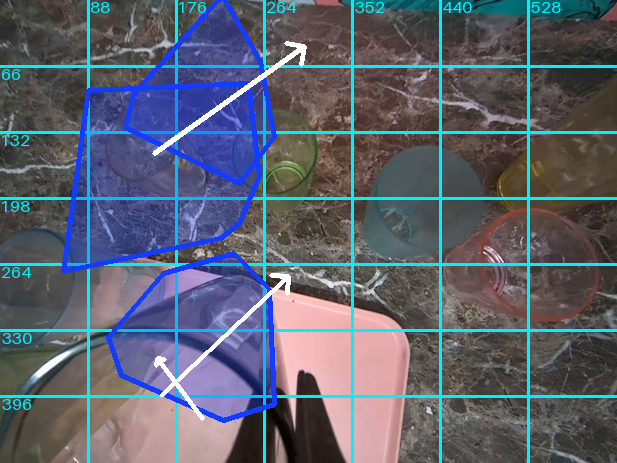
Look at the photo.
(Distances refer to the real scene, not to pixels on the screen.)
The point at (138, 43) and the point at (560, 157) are 55.0 centimeters apart.
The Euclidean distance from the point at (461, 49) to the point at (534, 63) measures 8.7 centimeters.
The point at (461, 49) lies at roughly 37.5 centimeters from the camera.
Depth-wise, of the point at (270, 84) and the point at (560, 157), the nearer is the point at (560, 157).
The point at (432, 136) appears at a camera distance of 35.0 centimeters.
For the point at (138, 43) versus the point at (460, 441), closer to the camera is the point at (460, 441).
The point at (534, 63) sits 36.7 centimeters from the camera.
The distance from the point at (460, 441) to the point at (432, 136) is 32.1 centimeters.
